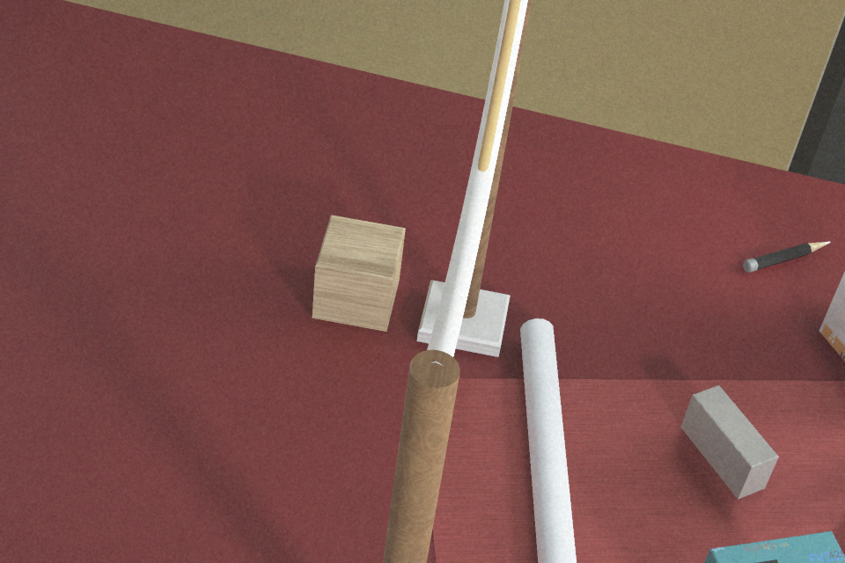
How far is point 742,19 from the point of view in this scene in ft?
10.035

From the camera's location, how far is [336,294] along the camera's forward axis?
102.5 centimetres

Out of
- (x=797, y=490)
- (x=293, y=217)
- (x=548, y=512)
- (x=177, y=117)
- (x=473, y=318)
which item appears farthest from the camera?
(x=177, y=117)

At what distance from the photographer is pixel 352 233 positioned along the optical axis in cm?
103.5

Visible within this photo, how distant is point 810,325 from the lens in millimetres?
1095

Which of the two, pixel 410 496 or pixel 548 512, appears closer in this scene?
pixel 410 496

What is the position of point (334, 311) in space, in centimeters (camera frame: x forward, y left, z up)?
(103.8, 6.5, -2.2)

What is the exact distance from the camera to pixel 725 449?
96.1 cm

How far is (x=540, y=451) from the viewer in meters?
0.948

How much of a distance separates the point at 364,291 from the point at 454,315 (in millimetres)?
329

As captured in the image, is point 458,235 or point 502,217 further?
point 502,217

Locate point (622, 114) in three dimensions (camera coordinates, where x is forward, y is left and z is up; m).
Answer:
(2.773, -0.396, 0.330)

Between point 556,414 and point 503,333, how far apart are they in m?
0.091

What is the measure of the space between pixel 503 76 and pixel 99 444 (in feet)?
1.254

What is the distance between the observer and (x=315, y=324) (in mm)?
1044

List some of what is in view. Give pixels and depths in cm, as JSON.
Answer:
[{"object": "pencil", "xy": [782, 256], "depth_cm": 113.6}]

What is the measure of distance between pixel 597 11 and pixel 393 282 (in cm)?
213.1

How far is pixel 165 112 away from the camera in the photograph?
120.4 centimetres
